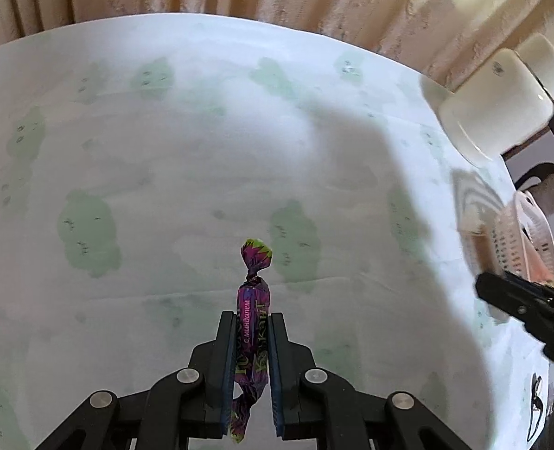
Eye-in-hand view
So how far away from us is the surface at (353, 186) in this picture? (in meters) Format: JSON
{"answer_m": 0.256}
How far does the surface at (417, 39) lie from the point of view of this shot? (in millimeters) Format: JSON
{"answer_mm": 767}
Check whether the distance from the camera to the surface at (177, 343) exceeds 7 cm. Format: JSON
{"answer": true}
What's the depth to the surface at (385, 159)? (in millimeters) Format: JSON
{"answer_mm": 286}
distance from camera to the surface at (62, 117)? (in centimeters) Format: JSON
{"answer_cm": 19.1}
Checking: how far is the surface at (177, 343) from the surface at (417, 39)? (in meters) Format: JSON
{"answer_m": 1.116}
